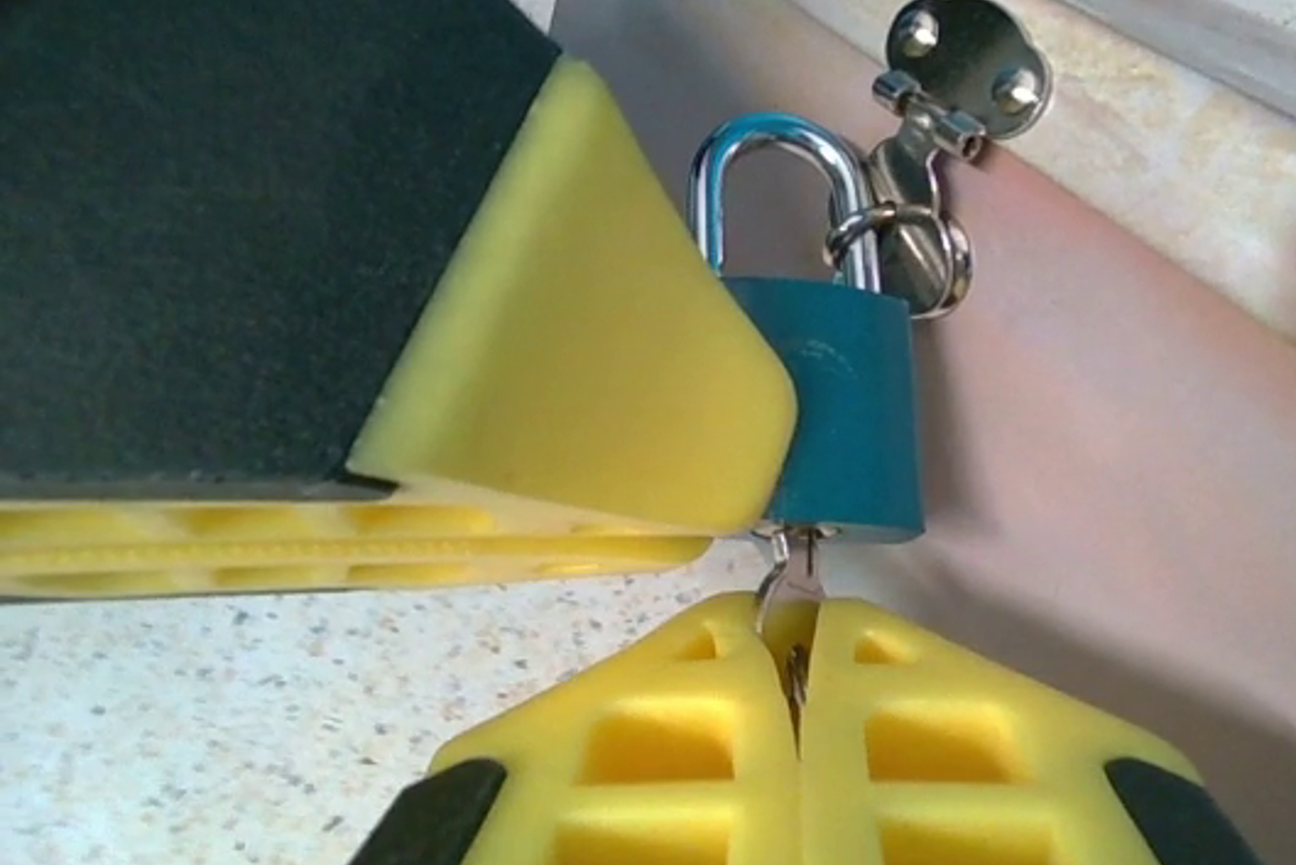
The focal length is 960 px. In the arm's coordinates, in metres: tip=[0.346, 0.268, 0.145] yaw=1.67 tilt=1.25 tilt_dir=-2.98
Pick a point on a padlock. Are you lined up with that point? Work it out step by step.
Padlock: pixel (851, 412)
Spot straight below the gripper: (801, 655)
Gap right in the image ≈ 0.008 m
Gap up in the image ≈ 0.015 m
Image right, in the arm's axes = (cos(yaw), sin(yaw)) = (cos(1.67), sin(1.67)) = (-0.099, 0.995)
Image up, in the arm's axes = (-sin(yaw), cos(yaw)) = (-0.995, -0.099)
Move = gap right · image right + gap up · image up = 0.008 · (-0.099, 0.995) + 0.015 · (-0.995, -0.099) = (-0.016, 0.006) m
Goal = tip + move = (0.346, 0.268) + (-0.016, 0.006) = (0.330, 0.274) m
Distance to move = √((-0.016)² + 0.006²) = 0.017 m
Lined up (within 0.02 m)? 0.017 < 0.02, so yes
